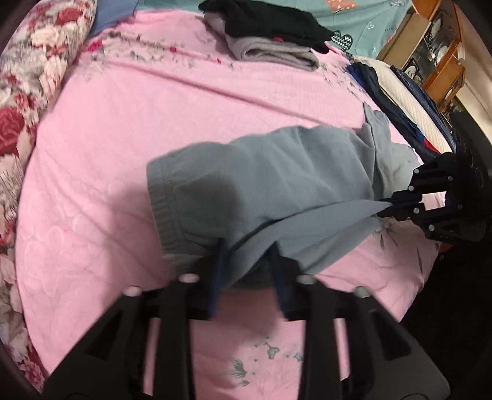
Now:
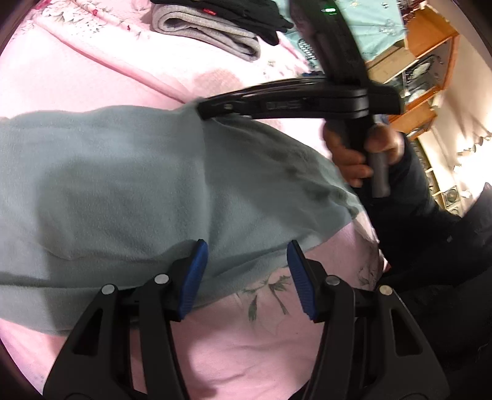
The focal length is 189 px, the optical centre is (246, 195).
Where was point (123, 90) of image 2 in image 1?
[259, 114]
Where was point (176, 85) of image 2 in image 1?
[288, 105]
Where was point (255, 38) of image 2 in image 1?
[310, 50]
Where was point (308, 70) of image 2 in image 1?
[349, 62]
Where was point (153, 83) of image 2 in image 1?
[274, 106]
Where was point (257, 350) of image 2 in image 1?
[388, 270]
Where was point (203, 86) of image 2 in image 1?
[302, 103]
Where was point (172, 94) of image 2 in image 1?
[290, 113]
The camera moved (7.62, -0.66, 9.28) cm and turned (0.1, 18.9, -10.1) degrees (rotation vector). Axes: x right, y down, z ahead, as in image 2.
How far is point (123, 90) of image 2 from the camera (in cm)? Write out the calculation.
In image 1: (259, 114)
Lens distortion: too large to triangulate
Depth by eye: about 12.9 cm
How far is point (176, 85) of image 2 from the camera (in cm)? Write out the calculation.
In image 1: (288, 105)
Lens distortion: too large to triangulate
Depth by eye: about 17.3 cm
